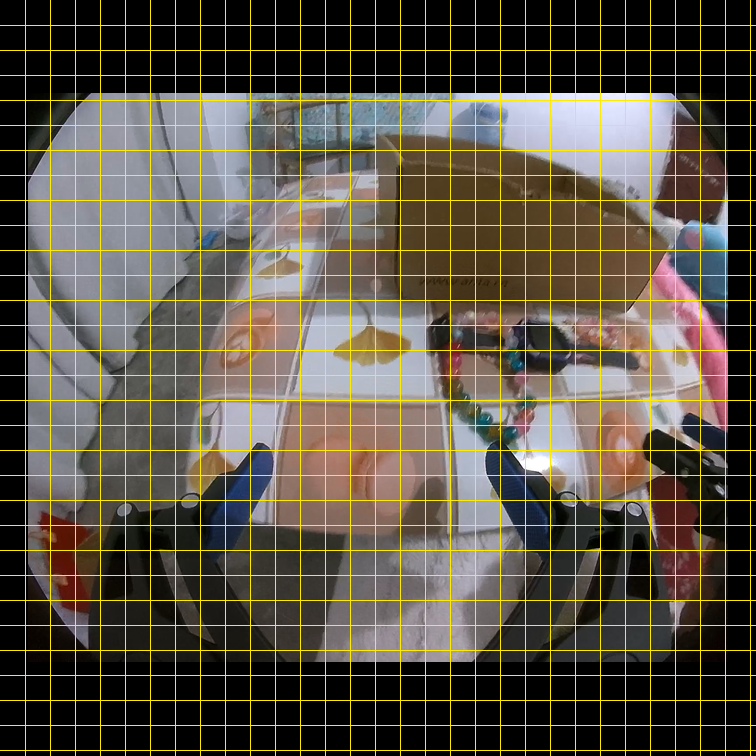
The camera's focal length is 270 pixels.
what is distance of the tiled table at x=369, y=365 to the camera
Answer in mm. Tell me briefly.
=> About 180 mm from the camera.
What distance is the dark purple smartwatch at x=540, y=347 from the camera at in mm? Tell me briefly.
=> It's about 171 mm away.
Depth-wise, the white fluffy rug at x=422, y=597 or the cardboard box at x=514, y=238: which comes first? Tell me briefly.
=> The white fluffy rug is nearer the lens.
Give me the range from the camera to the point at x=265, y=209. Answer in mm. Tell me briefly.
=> It's roughly 1149 mm from the lens.
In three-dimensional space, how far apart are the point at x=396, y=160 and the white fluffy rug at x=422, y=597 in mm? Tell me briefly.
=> ~251 mm
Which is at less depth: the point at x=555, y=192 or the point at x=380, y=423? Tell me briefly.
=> The point at x=380, y=423 is the nearer one.
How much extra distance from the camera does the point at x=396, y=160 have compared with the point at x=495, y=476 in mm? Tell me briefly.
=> That's about 27 mm.
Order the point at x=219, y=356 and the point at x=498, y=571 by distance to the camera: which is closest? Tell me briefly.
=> The point at x=498, y=571 is closer.
